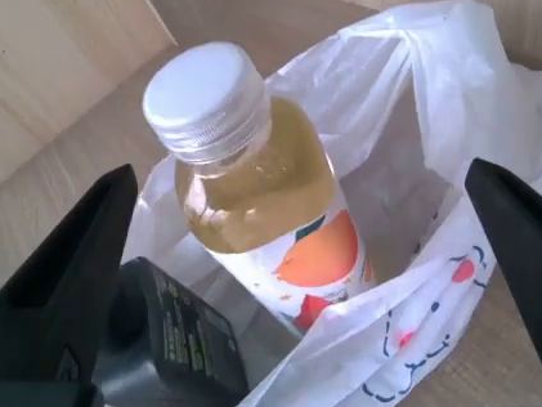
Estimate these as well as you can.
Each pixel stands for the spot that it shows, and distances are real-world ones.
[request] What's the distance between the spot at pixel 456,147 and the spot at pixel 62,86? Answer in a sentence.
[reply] The estimated distance from the spot at pixel 62,86 to the spot at pixel 456,147 is 0.450 metres.
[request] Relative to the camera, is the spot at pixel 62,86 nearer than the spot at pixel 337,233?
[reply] nope
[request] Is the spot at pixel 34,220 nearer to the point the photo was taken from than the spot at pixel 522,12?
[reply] nope
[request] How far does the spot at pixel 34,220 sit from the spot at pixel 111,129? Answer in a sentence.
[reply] distance from the spot at pixel 111,129 to the spot at pixel 34,220 is roughly 0.128 metres
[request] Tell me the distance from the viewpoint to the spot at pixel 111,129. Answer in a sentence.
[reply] Measured from the camera, the spot at pixel 111,129 is 0.473 metres away.
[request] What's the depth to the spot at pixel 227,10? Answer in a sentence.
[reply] Seen from the camera, the spot at pixel 227,10 lies at a depth of 0.529 metres.
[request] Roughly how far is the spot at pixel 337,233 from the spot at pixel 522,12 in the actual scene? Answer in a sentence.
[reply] The segment joining the spot at pixel 337,233 and the spot at pixel 522,12 has a length of 0.238 metres.
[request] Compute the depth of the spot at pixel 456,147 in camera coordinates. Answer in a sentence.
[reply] The spot at pixel 456,147 sits 0.206 metres from the camera.
